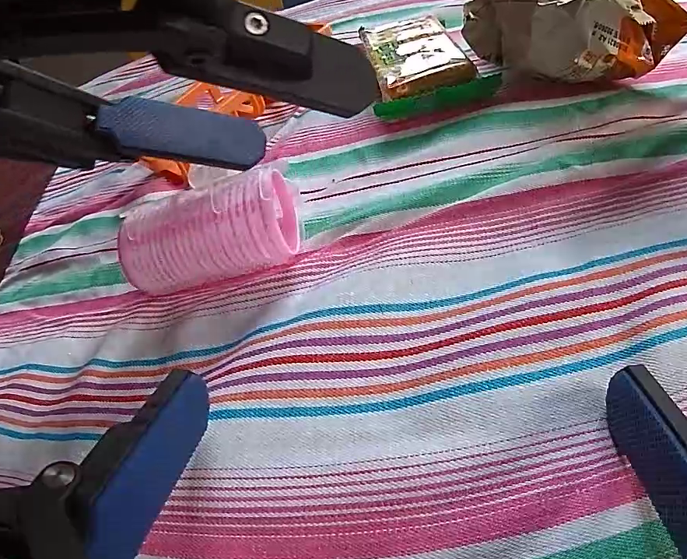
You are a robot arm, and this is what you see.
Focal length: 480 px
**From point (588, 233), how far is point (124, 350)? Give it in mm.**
166 mm

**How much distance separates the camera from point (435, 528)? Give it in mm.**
96 mm

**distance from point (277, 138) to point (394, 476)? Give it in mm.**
182 mm

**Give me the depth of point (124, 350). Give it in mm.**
164 mm

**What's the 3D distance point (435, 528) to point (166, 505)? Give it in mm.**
72 mm

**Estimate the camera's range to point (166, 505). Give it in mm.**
116 mm

